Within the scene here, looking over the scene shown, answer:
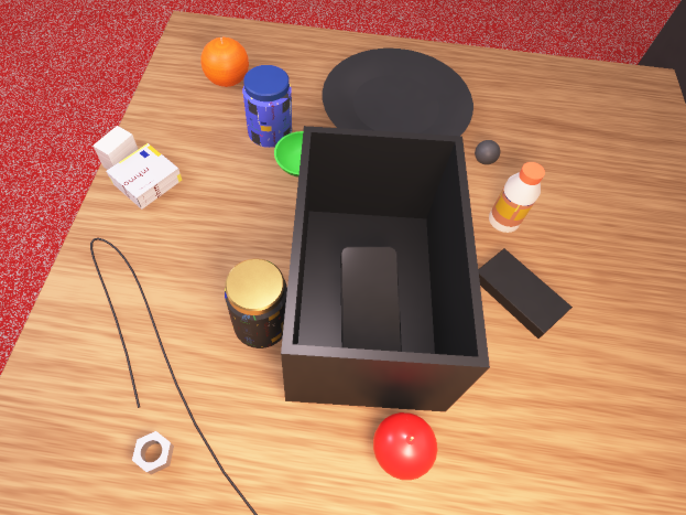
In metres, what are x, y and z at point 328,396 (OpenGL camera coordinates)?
(-0.017, -0.165, -0.600)

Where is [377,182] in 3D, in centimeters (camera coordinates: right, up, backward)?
(4.7, 10.5, -71.2)

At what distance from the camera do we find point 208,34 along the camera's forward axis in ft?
3.203

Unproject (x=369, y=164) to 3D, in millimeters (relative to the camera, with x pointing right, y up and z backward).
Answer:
(35, 124, -681)

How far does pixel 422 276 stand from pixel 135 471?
1.454 ft

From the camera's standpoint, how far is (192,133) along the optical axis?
33.16 inches

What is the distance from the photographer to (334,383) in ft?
1.820

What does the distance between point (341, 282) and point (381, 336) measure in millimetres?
88

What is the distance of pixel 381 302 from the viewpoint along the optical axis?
67.2 centimetres

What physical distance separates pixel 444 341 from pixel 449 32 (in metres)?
1.981

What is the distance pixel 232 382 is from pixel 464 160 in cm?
39.7

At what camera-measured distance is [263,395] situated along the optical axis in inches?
24.76

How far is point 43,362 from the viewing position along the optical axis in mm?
628

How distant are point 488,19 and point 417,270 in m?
1.994

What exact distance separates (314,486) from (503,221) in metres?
0.456

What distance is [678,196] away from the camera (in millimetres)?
845

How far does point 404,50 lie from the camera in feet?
3.143

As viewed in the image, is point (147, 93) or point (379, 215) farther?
point (147, 93)

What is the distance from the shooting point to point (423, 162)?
674mm
